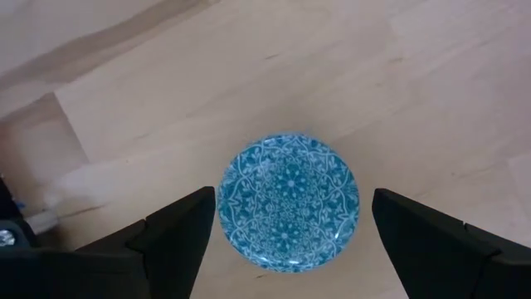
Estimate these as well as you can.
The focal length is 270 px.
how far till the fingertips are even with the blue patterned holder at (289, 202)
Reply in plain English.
Looking down the gripper's axis, the fingertips are behind the blue patterned holder at (289, 202) by 5 mm.
